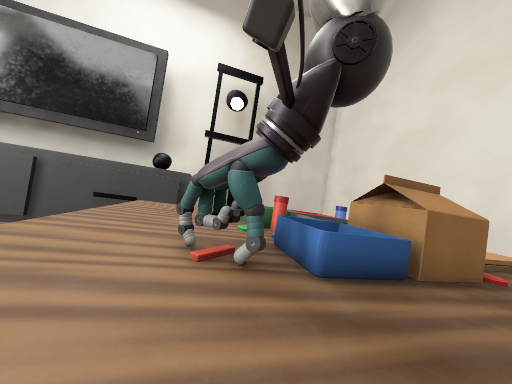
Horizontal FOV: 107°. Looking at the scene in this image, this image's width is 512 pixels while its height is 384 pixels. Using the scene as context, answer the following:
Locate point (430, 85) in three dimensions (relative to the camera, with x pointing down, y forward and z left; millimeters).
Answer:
(-811, 1440, -1328)

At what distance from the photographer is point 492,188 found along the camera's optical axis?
1.052 metres

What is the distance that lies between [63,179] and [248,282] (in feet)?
4.959

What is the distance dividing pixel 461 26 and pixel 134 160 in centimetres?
280.0

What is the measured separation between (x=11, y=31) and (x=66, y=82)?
47.3 cm

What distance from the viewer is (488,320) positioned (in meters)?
0.161

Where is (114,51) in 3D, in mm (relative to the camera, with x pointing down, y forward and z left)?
(-1207, 1625, 1215)

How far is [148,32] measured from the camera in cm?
187.9

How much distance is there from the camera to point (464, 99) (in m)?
1.230

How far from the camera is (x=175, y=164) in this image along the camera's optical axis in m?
1.965

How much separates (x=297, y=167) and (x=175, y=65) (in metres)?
1.722

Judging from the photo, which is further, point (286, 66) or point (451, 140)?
point (451, 140)

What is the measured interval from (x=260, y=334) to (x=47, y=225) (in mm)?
301

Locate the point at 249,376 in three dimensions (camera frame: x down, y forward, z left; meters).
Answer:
(0.077, 0.079, 0.003)

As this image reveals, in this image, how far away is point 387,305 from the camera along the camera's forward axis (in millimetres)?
161

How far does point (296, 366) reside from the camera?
87mm

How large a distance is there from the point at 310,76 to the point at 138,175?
135.8cm

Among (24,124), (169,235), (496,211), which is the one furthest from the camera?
(24,124)

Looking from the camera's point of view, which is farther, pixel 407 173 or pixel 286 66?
pixel 407 173

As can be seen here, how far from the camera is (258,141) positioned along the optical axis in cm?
19.1

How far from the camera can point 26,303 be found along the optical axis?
0.101 m

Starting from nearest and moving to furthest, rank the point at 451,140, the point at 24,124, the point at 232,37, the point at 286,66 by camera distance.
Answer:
the point at 286,66 < the point at 451,140 < the point at 24,124 < the point at 232,37

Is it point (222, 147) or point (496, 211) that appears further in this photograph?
point (222, 147)
